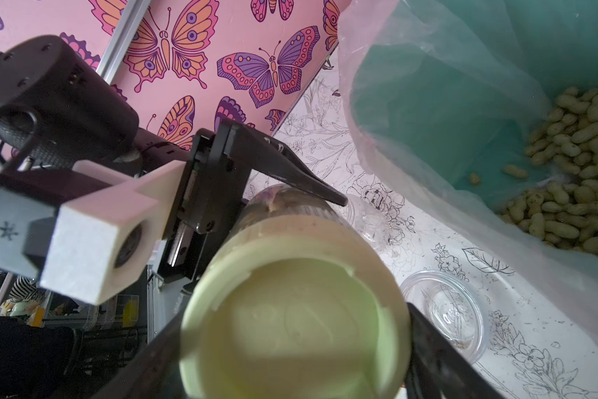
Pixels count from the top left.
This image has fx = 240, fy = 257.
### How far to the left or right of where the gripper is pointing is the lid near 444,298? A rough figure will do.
Right by 8 in.

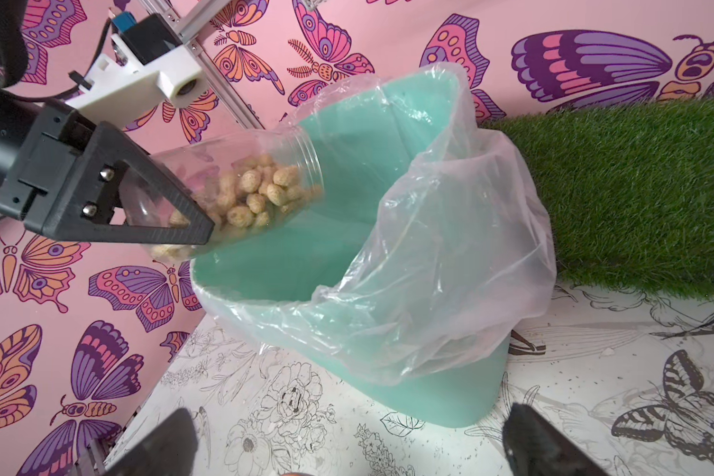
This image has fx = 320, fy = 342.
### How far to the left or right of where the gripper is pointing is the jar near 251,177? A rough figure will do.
Left by 3 in.

